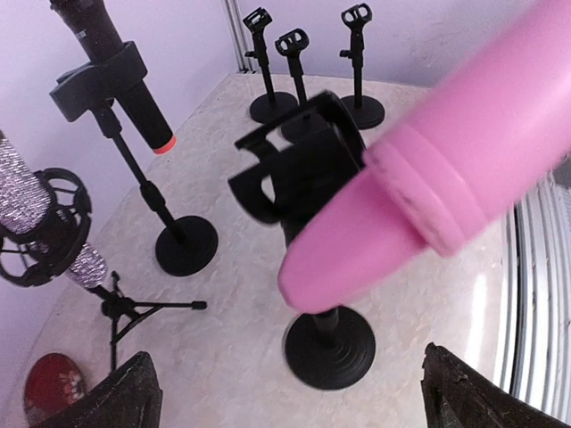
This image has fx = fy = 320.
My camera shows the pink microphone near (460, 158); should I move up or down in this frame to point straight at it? up
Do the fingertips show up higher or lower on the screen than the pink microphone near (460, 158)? lower
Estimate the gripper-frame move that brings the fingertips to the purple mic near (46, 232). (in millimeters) 163 mm to the left / 1 mm up / 87 mm forward
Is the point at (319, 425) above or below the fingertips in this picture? below
